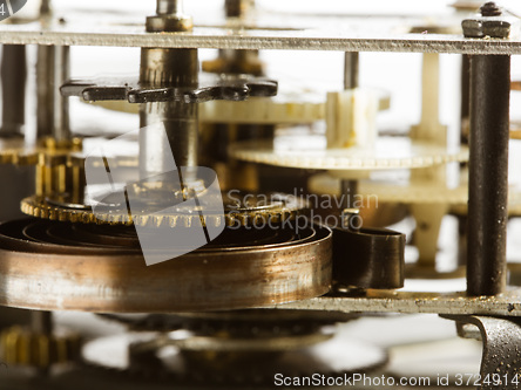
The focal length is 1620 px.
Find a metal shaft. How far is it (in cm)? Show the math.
Position in the image: (488, 175)
Edges: (486, 294), (491, 55)
Span in pixels = sqrt((491 - 486)**2 + (294 - 55)**2) = 239 px
True span ~ 2.2 cm
Depth = focal length * true span / span in pixels = 1620 * 2.2 / 239 = 14.9 cm
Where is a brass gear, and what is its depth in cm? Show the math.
Position in the image: (170, 219)
Edges: (25, 212), (306, 207)
Span in pixels = sqrt((306 - 25)**2 + (212 - 207)**2) = 281 px
True span ~ 2.5 cm
Depth = focal length * true span / span in pixels = 1620 * 2.5 / 281 = 14.4 cm
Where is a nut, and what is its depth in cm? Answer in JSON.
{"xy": [486, 27], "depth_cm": 14.4}
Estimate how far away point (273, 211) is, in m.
0.147
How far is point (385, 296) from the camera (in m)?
0.149
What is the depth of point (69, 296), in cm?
13.6
